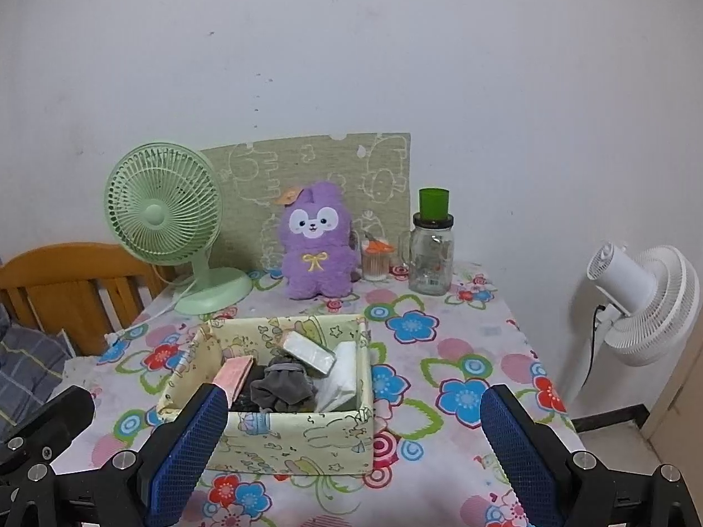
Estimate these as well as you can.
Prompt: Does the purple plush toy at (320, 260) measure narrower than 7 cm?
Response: No

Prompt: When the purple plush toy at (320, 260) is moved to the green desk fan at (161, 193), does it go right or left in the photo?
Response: left

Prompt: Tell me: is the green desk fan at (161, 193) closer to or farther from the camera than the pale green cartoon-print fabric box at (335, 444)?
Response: farther

